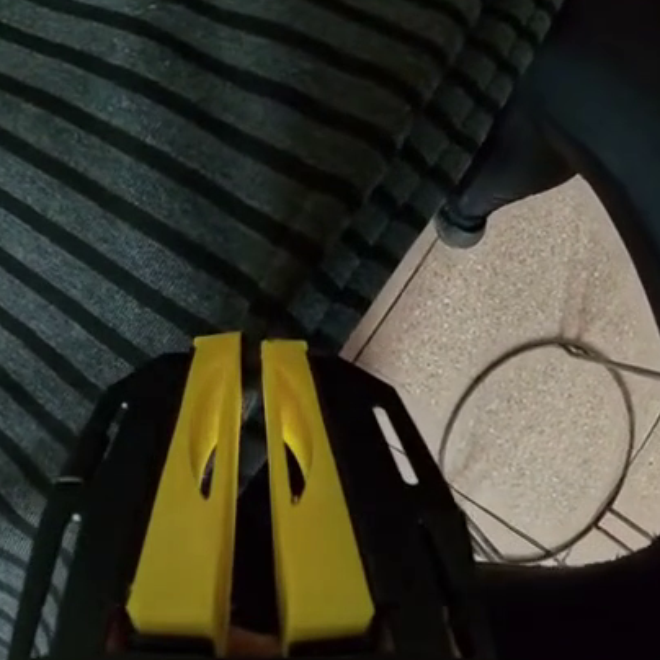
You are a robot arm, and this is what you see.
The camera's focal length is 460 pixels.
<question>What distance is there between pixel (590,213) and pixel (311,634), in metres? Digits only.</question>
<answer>1.063</answer>
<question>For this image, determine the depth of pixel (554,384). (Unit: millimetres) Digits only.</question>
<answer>992</answer>
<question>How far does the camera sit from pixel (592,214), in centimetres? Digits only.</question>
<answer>90.7</answer>
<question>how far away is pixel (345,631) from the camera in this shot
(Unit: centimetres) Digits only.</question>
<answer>6.1</answer>
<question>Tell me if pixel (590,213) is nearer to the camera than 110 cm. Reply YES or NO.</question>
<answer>YES</answer>
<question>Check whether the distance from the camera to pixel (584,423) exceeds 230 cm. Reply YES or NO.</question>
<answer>NO</answer>
